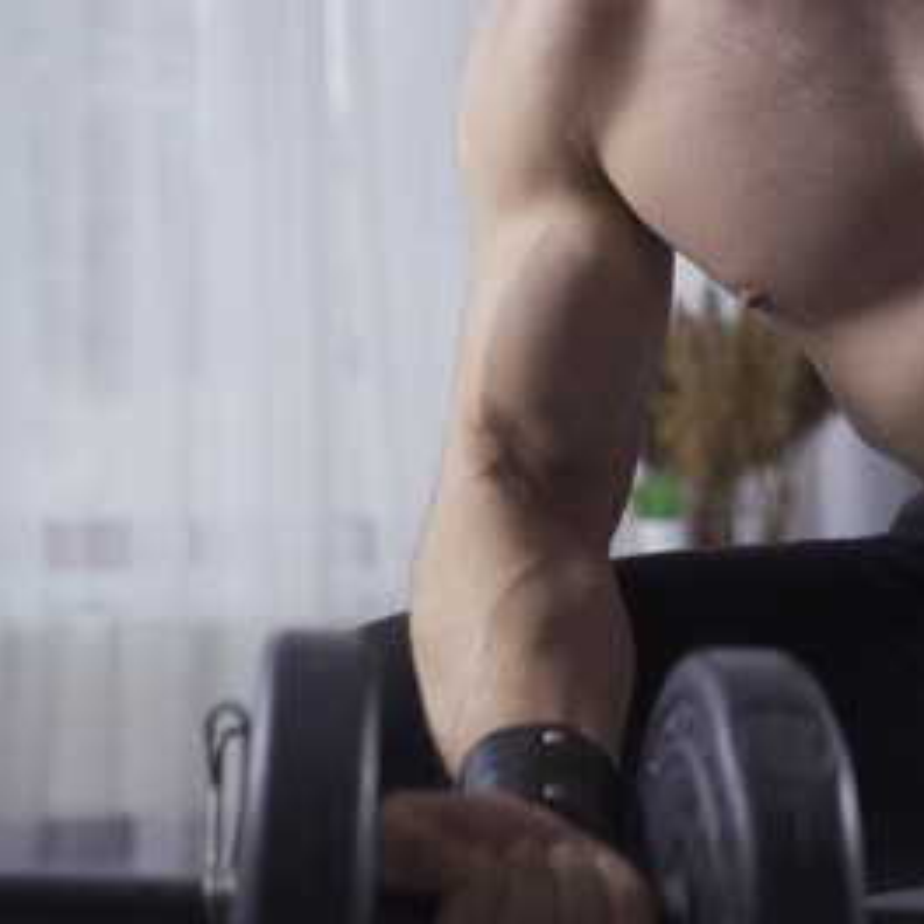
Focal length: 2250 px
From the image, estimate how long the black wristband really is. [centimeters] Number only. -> 6.8
